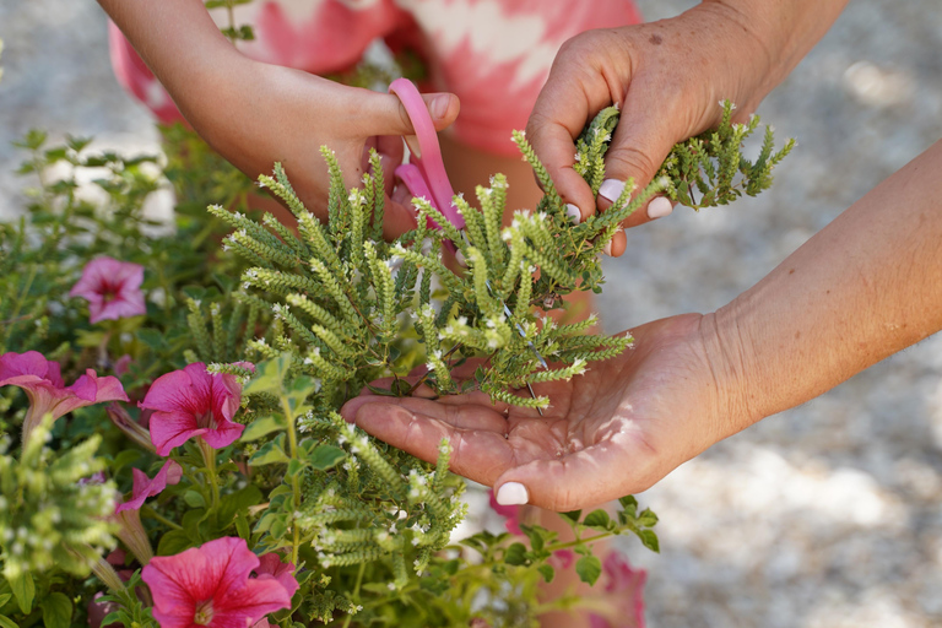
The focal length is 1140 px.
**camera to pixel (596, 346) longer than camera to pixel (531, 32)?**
No

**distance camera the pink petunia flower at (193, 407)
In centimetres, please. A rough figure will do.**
53 centimeters from the camera.

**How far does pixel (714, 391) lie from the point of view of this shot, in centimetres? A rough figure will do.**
Around 59 centimeters.

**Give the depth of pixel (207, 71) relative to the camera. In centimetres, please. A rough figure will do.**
I'd say 60 centimeters.

